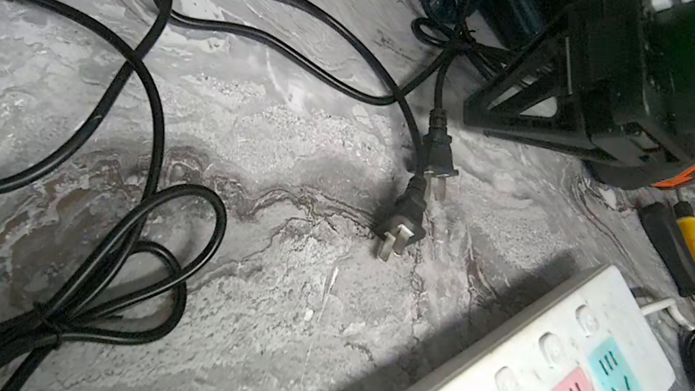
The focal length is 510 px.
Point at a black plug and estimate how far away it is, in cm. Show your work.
Position in the image: (440, 169)
Edge pixels: (429, 116), (445, 199)
Size in the image = sqrt((445 - 429)^2 + (199 - 116)^2) = 85 px
True size: about 5.1 cm
Depth = focal length * true size / size in the image = 510 * 5.1 / 85 = 30.6 cm
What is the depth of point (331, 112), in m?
0.306
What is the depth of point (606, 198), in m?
0.427
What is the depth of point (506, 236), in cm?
34.2
